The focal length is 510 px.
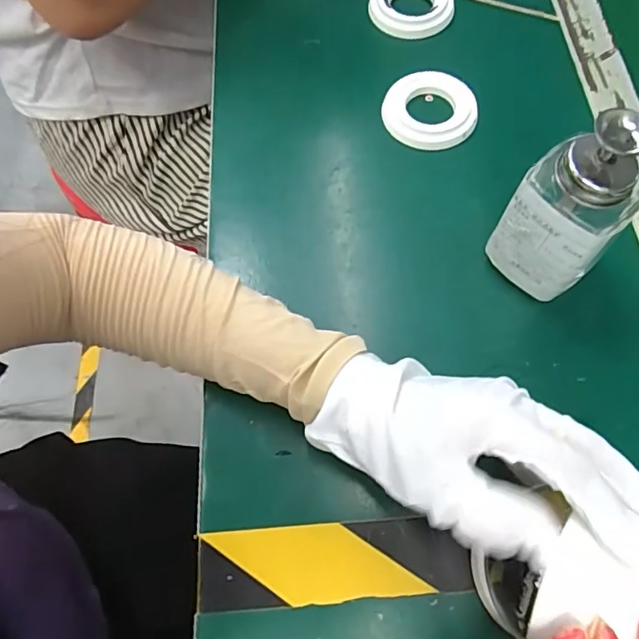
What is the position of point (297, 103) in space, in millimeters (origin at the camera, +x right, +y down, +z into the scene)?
(-18, -179, 417)

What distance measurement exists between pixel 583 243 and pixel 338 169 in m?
0.186

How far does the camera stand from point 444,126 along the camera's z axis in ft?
1.255

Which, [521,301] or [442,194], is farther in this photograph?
[442,194]

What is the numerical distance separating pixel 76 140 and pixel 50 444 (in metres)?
0.338

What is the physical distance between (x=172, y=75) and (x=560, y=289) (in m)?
0.474

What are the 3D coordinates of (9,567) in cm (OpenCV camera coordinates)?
(-20.6, 16.5, 35.5)

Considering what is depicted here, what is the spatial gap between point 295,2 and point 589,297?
1.252 ft

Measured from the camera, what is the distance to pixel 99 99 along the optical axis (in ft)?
1.811

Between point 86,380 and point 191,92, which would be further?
point 86,380

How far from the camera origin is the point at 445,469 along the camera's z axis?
0.216 meters

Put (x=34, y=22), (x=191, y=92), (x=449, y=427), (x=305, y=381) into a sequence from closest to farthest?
(x=449, y=427), (x=305, y=381), (x=34, y=22), (x=191, y=92)

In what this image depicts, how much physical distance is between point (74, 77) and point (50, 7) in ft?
0.440

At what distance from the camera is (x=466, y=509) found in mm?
210

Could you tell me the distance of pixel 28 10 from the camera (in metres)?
0.460

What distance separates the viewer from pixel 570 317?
0.330m

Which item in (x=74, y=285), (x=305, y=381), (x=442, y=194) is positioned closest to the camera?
(x=305, y=381)

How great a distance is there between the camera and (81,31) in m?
0.430

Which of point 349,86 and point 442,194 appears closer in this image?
point 442,194

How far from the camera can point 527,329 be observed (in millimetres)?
326

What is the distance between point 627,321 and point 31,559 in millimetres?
436

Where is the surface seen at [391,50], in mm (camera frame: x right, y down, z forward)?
(63, -235, 436)

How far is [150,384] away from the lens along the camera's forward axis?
1.188 metres
